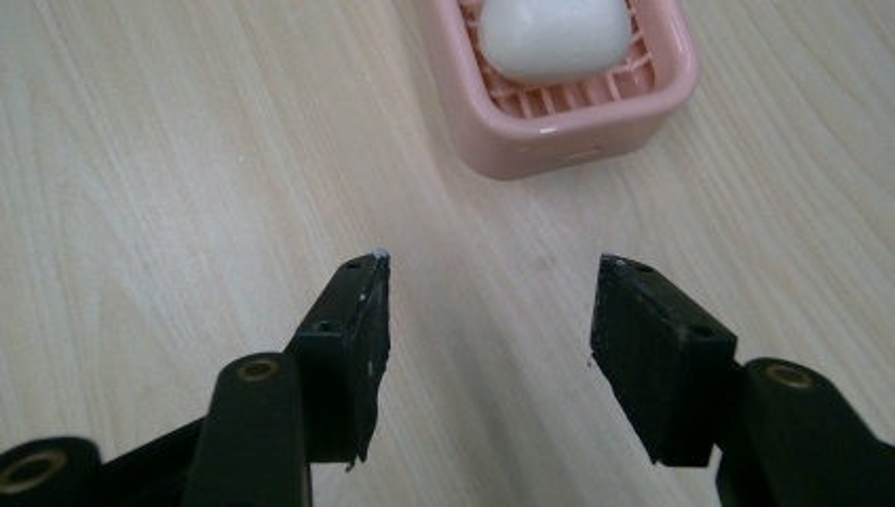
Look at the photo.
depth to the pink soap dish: 148 millimetres
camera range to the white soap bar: 144 millimetres
